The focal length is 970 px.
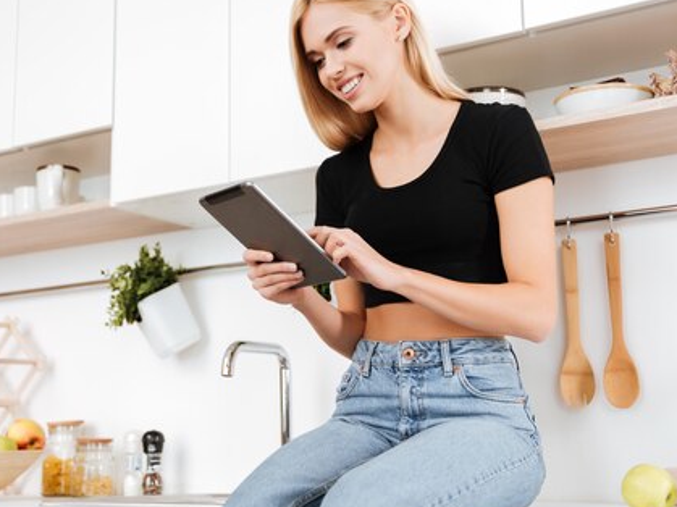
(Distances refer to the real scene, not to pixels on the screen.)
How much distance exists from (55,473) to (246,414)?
43 cm

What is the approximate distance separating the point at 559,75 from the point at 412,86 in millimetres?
397

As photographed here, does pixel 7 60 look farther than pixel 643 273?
Yes

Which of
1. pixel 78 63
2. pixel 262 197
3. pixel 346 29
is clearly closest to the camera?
pixel 262 197

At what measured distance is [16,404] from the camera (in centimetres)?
236

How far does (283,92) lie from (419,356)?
2.21 feet

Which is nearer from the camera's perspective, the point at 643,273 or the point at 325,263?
the point at 325,263

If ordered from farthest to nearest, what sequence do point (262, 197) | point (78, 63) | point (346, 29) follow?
point (78, 63) → point (346, 29) → point (262, 197)

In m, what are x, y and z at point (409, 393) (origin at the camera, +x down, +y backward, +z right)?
(0.19, -1.29, 0.09)

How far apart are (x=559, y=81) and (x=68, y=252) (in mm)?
1295

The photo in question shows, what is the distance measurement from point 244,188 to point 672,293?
0.84 m

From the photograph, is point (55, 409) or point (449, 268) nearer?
point (449, 268)

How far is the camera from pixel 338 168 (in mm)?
1578

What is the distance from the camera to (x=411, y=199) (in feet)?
4.66

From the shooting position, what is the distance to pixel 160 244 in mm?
2275

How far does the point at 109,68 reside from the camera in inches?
80.4

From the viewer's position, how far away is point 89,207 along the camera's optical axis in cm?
202

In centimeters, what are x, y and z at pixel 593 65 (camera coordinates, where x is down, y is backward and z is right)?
(-33, -172, 45)

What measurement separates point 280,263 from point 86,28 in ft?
3.40

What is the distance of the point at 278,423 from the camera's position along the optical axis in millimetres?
2060

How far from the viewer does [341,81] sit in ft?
4.85

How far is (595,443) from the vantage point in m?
1.69

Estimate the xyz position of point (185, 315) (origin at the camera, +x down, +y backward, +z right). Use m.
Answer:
(0.14, -2.14, -0.34)
